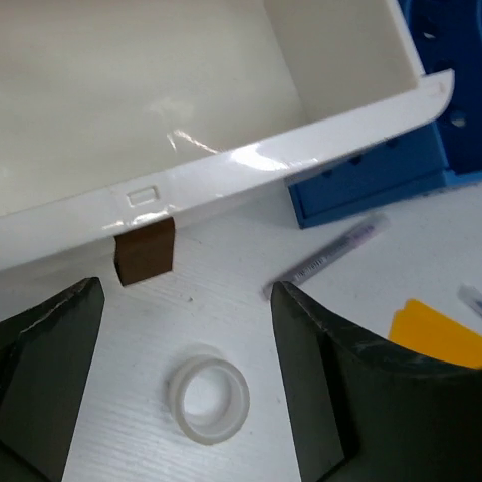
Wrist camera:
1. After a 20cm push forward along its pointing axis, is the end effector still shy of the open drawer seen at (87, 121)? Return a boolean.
False
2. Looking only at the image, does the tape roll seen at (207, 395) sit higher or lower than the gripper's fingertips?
Lower
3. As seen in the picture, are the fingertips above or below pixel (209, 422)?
Above
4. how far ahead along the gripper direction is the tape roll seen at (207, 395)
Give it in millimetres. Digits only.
6
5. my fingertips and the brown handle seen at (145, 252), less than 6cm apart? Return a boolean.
True
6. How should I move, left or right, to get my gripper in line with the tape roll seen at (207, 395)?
right
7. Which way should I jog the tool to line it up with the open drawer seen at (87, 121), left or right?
left
